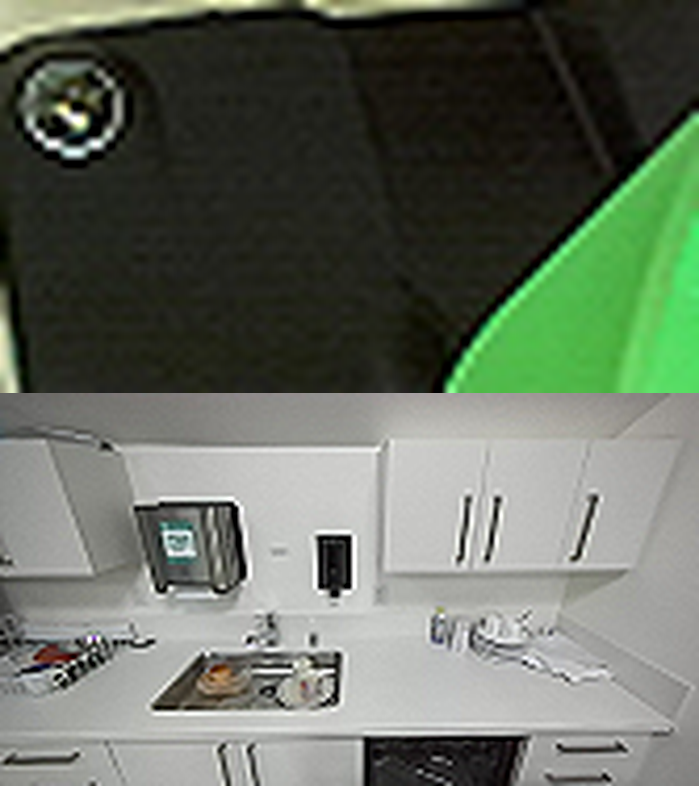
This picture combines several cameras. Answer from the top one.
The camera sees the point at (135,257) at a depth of 0.422 meters.
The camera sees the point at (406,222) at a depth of 0.502 meters.
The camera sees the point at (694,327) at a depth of 0.187 meters.
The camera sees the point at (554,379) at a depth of 0.122 meters.
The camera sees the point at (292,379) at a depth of 0.417 meters.
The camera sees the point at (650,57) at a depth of 0.574 meters.
